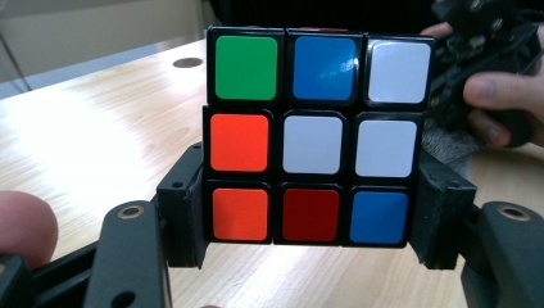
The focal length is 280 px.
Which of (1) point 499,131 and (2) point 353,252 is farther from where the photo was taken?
(1) point 499,131

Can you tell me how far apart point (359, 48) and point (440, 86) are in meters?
0.175

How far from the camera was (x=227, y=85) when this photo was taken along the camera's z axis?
7.6 cm

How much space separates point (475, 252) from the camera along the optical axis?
64 millimetres

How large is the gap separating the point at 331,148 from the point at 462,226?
3.8 centimetres

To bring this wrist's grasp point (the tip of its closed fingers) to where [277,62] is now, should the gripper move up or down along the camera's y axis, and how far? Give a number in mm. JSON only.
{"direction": "up", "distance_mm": 32}

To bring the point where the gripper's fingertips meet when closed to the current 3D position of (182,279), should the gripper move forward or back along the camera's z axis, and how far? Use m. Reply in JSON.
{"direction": "forward", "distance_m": 0.057}

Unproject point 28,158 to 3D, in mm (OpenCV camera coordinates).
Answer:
(-231, 4, 263)

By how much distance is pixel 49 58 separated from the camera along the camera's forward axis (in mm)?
1227

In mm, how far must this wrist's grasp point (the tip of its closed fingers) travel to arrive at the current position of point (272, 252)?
93

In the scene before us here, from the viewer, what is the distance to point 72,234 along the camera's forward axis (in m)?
0.196

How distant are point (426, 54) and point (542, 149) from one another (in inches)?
11.96

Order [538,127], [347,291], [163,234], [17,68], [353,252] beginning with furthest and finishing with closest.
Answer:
[17,68] → [538,127] → [353,252] → [347,291] → [163,234]

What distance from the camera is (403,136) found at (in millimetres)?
78

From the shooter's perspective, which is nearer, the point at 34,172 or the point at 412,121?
the point at 412,121

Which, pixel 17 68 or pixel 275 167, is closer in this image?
pixel 275 167

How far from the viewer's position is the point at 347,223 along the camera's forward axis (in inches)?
3.25

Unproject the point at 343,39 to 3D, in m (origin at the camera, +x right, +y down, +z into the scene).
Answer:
(0.018, -0.030, 0.072)

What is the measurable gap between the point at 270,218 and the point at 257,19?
1484 millimetres

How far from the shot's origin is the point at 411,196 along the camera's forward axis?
0.079 m

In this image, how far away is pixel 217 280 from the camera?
170 mm

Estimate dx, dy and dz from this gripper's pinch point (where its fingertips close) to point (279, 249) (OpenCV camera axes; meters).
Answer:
(-0.005, 0.057, 0.073)

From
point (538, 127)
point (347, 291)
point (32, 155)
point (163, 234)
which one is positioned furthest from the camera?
point (32, 155)

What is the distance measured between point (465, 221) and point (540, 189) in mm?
242

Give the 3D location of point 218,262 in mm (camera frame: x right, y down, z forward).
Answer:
(-34, 70, 179)

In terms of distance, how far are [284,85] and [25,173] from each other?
28.2 centimetres

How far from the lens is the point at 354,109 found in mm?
78
